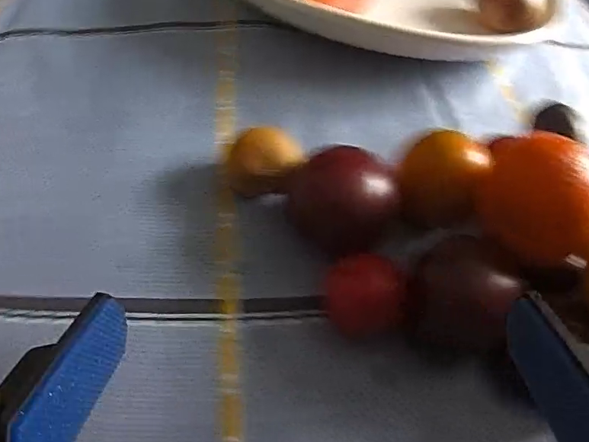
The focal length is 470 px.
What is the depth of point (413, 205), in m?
0.17
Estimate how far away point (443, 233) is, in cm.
17.9
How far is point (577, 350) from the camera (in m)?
0.08
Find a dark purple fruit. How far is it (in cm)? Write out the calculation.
Position in the image: (341, 204)
Opposite edges: (297, 168), (387, 228)
Size in pixels = √((387 - 297)² + (228 - 168)²) = 108 px
Physical size ≈ 3.6 cm
Distance = focal length × physical size / size in pixels = 470 × 3.6 / 108 = 15.7 cm
